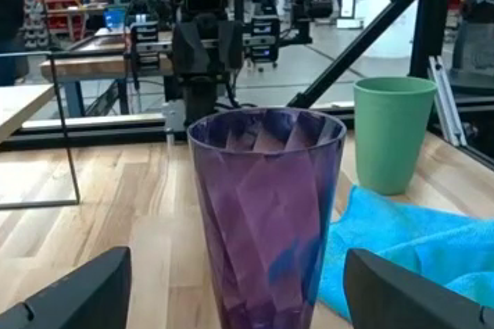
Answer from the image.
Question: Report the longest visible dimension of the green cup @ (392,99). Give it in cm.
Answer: It's 13.6 centimetres long.

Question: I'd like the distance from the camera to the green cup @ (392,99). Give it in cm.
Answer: Maybe 46.5 centimetres.

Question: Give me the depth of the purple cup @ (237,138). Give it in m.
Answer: 0.298 metres or so.

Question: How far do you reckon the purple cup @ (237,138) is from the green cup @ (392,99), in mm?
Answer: 248 millimetres

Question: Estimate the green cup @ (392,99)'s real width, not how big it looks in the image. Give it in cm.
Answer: roughly 7.1 centimetres

